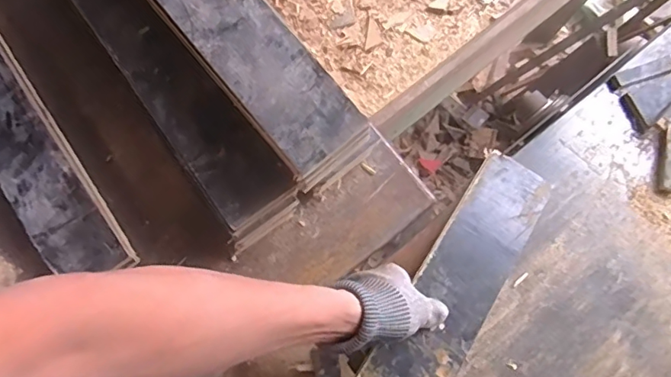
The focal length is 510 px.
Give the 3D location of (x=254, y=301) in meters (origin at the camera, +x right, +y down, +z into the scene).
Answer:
(-0.061, 0.083, 0.381)

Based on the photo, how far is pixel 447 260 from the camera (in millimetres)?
564

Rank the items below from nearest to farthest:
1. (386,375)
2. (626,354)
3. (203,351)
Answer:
(203,351) < (386,375) < (626,354)

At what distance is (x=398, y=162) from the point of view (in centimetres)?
64.0

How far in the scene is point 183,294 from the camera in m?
0.335

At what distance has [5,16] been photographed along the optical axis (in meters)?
0.694

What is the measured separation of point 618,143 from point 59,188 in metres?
0.678

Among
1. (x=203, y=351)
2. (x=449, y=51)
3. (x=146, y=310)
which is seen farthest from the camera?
(x=449, y=51)

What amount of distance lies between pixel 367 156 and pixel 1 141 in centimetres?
44.5

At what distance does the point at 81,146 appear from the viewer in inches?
25.23

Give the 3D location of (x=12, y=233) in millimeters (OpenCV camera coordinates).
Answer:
(-382, 53, 593)

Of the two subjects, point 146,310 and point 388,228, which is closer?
point 146,310

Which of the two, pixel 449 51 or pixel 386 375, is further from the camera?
pixel 449 51

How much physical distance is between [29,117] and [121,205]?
155mm

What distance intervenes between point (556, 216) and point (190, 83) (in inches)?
17.93

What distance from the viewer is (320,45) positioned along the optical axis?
735 millimetres

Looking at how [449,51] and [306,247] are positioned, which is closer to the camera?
[306,247]

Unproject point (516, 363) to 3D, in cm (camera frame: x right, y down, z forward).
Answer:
(20.3, 19.6, 59.4)

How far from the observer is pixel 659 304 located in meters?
0.611

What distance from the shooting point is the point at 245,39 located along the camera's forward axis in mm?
493

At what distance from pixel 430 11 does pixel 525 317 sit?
0.435m

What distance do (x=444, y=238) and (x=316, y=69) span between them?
23.5 centimetres

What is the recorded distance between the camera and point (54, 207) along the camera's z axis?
0.583 meters
